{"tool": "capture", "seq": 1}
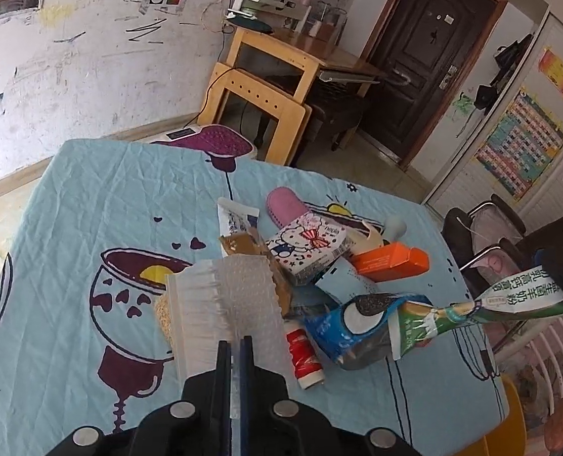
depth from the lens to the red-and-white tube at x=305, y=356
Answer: 21.9 centimeters
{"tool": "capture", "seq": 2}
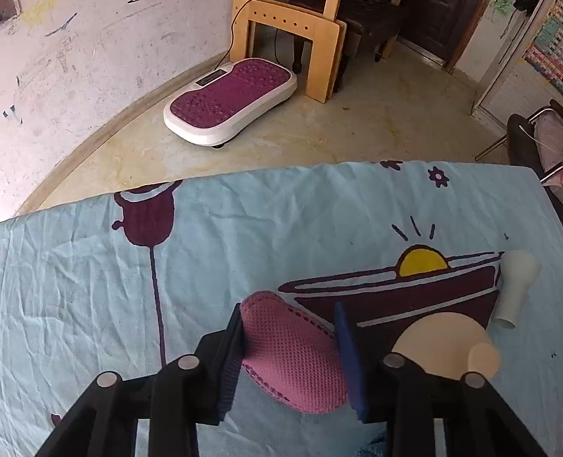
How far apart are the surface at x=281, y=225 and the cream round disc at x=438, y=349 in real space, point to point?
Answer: 10.6 centimeters
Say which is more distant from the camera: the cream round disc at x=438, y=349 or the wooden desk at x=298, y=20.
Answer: the wooden desk
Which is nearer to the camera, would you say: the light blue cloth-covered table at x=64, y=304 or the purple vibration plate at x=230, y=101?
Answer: the light blue cloth-covered table
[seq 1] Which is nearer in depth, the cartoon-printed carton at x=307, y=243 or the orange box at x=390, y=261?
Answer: the orange box
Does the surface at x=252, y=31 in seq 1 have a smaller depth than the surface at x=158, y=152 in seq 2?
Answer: no
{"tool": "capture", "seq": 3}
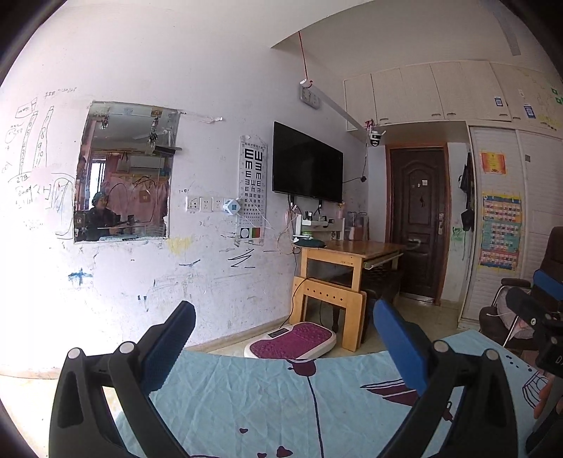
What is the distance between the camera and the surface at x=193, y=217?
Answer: 122.8 centimeters
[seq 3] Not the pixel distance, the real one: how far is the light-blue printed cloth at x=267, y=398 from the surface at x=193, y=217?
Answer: 119.1 centimeters
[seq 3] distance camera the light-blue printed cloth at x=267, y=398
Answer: 20.7 centimeters
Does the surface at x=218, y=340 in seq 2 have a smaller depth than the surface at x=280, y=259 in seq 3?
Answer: yes
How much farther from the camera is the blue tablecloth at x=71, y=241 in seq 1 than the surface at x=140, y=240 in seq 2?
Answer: 8.7 centimeters
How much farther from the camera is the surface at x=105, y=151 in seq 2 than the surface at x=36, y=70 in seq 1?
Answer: 27.2 centimeters
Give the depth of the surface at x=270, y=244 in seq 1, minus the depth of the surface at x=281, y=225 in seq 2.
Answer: 14.3 centimeters
